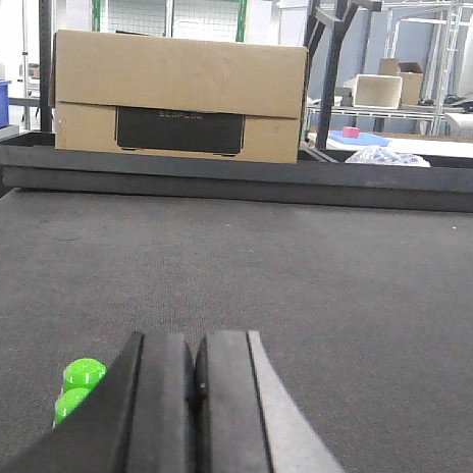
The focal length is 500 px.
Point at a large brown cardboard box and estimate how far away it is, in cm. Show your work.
Pixel: (175, 96)
Opposite edges: (53, 88), (301, 105)
Span in the image = sqrt((301 - 53)^2 + (105 - 88)^2) = 249 px
Physical span ≈ 45.2 cm
Distance from the camera = focal length * physical span / span in the image = 500 * 45.2 / 249 = 90.8 cm
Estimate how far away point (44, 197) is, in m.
0.897
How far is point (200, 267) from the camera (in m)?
0.622
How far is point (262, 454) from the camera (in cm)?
7.3
